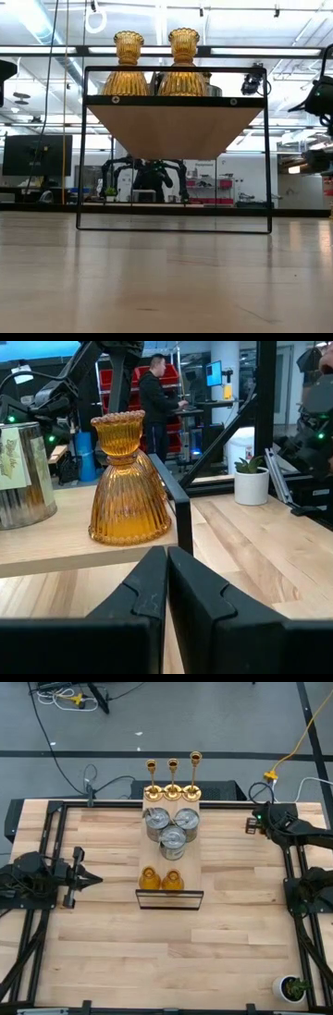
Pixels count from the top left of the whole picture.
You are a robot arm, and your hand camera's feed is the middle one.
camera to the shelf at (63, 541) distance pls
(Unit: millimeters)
It's roughly 231 mm from the lens.
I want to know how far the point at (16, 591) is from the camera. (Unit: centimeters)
Somewhere near 44.1 cm.
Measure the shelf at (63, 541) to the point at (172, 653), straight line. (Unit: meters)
0.169 m or so.
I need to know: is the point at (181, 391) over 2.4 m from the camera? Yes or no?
yes
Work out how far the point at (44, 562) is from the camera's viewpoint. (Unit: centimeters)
I'd estimate 20.4 cm.
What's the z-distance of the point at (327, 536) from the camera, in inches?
Around 21.3 in.
